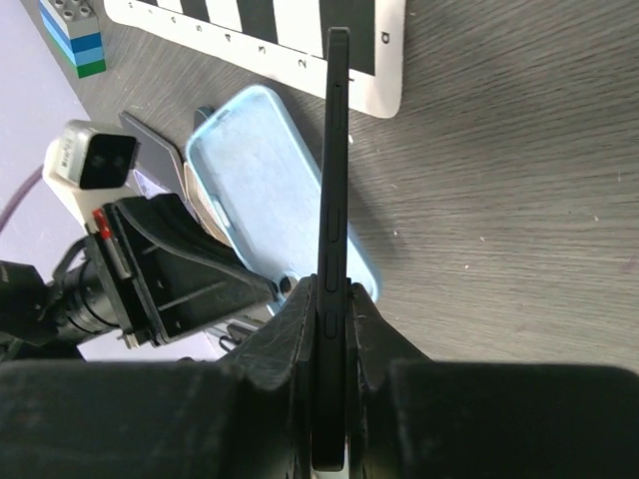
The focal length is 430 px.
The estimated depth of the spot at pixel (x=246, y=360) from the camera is 0.079 m.
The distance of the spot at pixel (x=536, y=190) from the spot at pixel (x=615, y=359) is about 0.088 m.
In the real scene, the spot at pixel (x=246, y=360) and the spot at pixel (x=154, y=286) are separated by 0.230 m, point to point.
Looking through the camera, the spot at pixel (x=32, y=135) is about 0.722 m away.
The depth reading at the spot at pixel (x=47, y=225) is 0.734 m.
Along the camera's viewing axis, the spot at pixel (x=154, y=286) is 0.288 m out.
